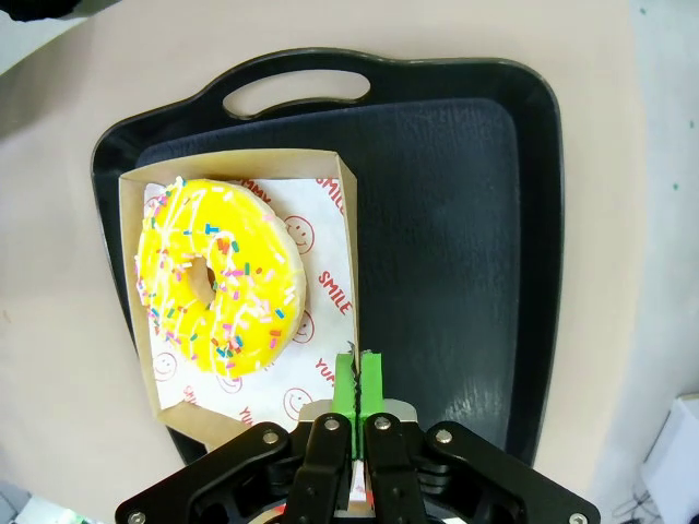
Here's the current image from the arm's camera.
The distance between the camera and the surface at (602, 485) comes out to 138.1 centimeters.
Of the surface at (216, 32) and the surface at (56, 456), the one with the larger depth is the surface at (56, 456).
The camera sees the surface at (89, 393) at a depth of 32.4 centimeters.
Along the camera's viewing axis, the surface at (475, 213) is 22.7 centimeters out.
